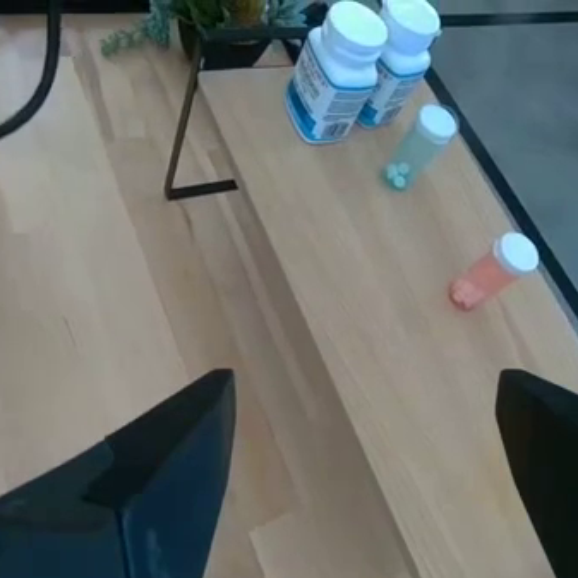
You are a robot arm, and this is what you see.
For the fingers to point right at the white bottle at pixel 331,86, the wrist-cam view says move up.
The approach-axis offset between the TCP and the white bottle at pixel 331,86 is 0.277m.
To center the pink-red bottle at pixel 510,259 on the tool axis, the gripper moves 0.110m right and 0.036m down.
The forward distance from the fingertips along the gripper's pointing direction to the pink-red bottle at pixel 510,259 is 0.218m.
